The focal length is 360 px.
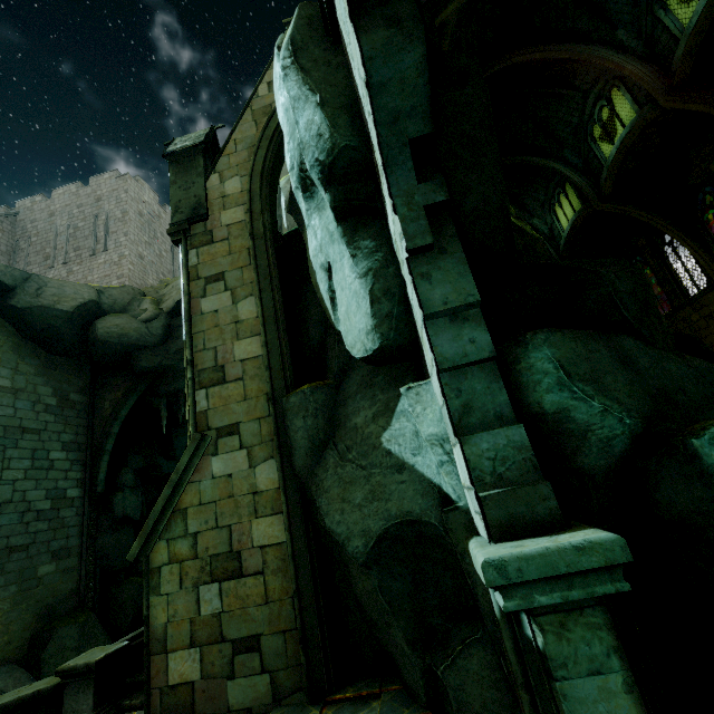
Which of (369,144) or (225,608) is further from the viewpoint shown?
(225,608)

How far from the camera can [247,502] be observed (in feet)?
19.9

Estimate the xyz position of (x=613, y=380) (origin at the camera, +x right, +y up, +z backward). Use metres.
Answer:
(2.48, -0.23, -3.46)

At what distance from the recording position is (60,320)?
56.1 feet

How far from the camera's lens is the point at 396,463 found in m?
4.71

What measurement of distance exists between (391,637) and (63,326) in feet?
66.1

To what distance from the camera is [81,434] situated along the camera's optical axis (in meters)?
18.7

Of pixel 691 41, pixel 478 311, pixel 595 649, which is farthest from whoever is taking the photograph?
pixel 691 41

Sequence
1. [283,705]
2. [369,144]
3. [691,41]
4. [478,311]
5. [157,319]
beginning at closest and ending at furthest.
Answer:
[478,311] < [369,144] < [283,705] < [691,41] < [157,319]

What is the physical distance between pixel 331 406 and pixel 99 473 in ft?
61.5

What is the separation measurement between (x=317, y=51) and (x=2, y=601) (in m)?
20.7

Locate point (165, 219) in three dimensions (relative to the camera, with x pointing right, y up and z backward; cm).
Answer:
(-1617, 1164, -3017)

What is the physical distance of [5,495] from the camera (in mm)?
14578

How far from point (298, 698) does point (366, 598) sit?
201 cm

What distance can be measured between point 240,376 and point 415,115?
16.8ft

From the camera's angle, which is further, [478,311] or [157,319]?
[157,319]

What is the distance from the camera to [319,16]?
494 centimetres

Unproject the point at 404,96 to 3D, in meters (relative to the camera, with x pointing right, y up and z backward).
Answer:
(0.45, 2.49, -3.41)

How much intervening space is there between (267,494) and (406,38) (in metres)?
6.22

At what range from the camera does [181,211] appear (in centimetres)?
830

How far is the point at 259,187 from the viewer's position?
812cm

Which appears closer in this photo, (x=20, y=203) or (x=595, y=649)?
(x=595, y=649)

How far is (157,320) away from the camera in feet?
64.2
